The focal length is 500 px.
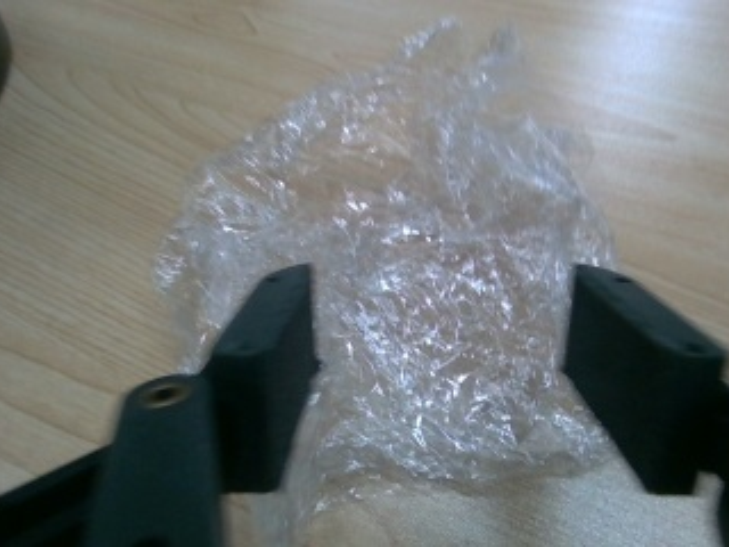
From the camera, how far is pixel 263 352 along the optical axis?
0.223 feet

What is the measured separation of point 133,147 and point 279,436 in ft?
0.456

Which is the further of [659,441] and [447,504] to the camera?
[447,504]

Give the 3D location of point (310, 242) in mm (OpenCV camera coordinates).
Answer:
(-14, -8, 133)

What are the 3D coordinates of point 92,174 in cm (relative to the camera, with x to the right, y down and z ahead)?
(-8.9, -3.3, 16.9)

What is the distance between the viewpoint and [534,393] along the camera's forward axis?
0.388 ft

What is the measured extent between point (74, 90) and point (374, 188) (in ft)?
0.418

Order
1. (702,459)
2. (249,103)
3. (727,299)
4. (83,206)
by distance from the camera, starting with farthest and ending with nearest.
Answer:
(249,103)
(83,206)
(727,299)
(702,459)

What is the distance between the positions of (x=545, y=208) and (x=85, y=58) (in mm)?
187

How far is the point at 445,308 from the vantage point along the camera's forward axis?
0.128m

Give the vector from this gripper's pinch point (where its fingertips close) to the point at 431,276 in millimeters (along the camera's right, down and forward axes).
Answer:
(2, -5, 21)

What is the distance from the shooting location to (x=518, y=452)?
4.46 inches

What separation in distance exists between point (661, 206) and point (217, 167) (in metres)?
0.143

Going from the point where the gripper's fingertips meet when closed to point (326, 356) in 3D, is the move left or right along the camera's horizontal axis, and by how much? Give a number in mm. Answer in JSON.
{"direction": "left", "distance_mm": 26}

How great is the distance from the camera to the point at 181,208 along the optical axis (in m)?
0.159

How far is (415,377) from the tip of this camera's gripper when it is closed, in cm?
2.1

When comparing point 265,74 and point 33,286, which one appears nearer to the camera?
point 33,286

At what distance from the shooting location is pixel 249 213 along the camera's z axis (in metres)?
0.152

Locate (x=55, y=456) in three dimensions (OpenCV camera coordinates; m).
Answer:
(-0.072, 0.043, 0.120)

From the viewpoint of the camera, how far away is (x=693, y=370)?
0.204 ft

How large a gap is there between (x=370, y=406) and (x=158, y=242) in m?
0.082

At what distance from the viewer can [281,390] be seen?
7.4 centimetres

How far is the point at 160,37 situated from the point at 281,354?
0.187 metres

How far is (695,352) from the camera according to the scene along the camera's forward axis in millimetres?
63

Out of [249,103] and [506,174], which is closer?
[506,174]

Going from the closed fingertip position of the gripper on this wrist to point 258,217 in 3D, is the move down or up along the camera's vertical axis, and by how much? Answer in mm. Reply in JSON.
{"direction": "up", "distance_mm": 23}

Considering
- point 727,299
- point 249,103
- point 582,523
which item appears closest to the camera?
point 582,523
